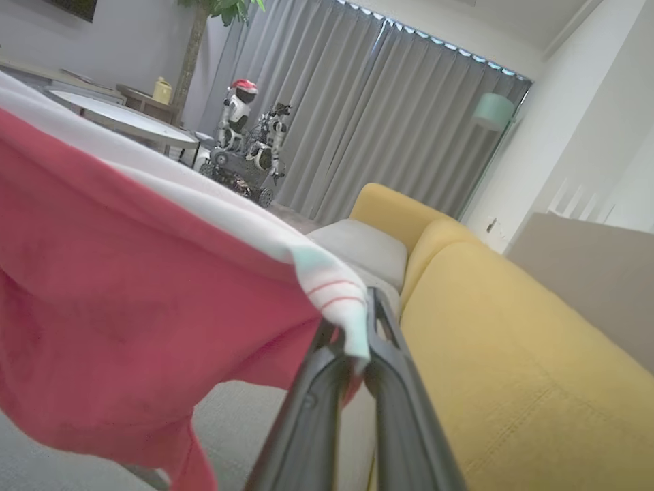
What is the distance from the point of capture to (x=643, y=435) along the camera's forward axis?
272 mm

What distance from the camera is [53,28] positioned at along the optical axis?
7.290 feet

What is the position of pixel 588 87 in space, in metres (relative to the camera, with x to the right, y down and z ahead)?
(1.187, -0.723, 1.464)

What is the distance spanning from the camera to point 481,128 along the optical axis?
10.607 feet

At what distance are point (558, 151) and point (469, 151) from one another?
1928 mm

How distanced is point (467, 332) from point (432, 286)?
0.487 m

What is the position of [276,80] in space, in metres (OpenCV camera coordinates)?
(-0.499, -1.669, 3.604)

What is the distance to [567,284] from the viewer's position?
889 mm

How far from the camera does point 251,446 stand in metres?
0.460

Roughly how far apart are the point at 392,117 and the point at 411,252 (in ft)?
5.144

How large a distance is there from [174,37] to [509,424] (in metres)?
3.654

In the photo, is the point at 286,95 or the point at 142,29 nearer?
the point at 142,29

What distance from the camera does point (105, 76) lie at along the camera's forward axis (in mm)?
2645

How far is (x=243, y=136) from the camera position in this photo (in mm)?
3509

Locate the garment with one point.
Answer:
(88, 272)

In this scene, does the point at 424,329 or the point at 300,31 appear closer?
the point at 424,329

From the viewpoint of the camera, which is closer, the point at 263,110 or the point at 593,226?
the point at 593,226

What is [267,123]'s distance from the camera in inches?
130.86
